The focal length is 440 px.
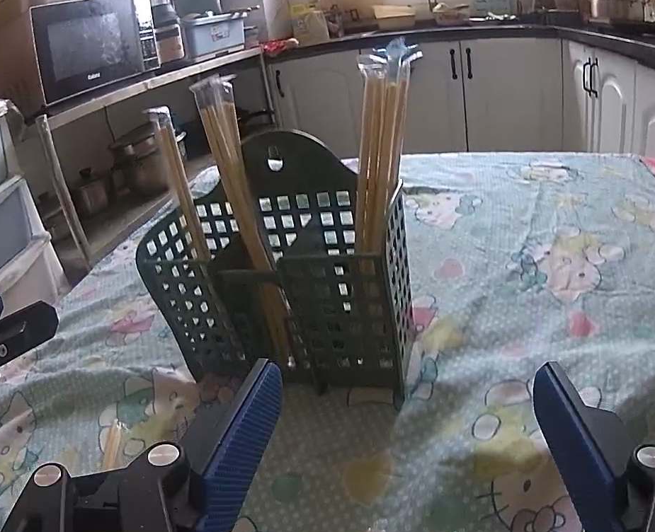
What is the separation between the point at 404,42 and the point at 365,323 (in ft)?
5.339

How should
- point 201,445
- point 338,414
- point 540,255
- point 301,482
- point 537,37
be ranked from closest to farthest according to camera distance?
point 201,445 → point 301,482 → point 338,414 → point 540,255 → point 537,37

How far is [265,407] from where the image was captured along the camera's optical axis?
0.107m

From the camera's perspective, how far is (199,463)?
77 mm

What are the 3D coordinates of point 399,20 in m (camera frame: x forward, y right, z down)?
(1.805, 0.295, -1.165)

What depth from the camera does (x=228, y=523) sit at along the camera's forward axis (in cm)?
7.5

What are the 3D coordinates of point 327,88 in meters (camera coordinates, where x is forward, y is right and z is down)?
(1.770, -0.020, -0.760)

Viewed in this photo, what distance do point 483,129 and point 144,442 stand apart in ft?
5.670

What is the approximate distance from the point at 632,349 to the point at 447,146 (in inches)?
65.13

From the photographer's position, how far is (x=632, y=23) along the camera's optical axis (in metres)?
0.874

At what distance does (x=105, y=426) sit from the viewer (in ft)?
0.987

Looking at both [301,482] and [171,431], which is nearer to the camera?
[301,482]

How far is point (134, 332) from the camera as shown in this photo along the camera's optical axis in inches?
16.08

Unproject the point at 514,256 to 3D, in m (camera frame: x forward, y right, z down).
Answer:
(0.378, 0.173, -0.009)

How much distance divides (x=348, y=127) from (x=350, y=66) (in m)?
0.274

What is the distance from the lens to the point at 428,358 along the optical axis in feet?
0.942

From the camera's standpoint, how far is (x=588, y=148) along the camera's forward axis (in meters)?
1.207

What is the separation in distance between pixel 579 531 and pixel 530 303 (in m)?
0.199

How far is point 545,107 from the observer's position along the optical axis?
4.983ft

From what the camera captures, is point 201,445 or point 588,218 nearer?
point 201,445

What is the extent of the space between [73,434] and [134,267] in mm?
278

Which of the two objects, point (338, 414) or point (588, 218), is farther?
point (588, 218)

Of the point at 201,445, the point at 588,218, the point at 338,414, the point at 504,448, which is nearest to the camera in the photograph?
the point at 201,445
